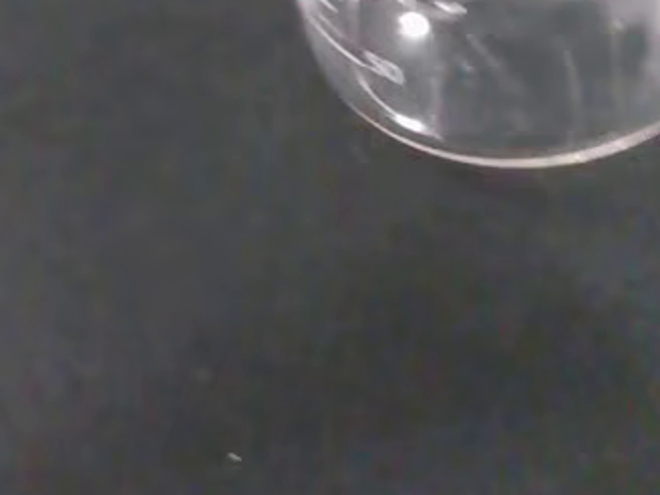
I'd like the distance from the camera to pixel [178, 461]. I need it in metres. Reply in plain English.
It's 0.166 metres away.
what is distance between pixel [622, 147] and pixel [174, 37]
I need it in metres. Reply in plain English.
0.072 metres or so.
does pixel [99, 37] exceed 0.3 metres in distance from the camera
no
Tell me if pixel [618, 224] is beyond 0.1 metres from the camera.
yes
